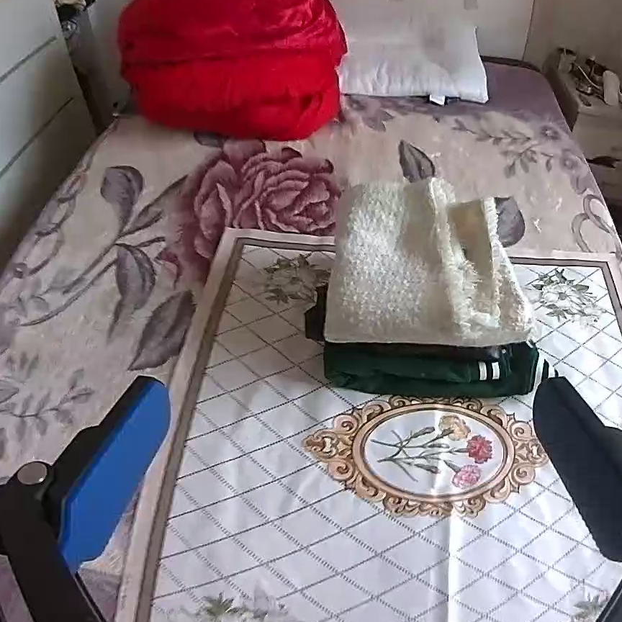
Query: Would the claim that the red garment at (231, 48) is larger than the cream fuzzy garment at (423, 269) be incorrect for the real objects?
(A) yes
(B) no
Result: (B)
Query: If a lid made to fit the cream fuzzy garment at (423, 269) were put over the red garment at (231, 48), would it be too small?
(A) no
(B) yes
Result: (B)
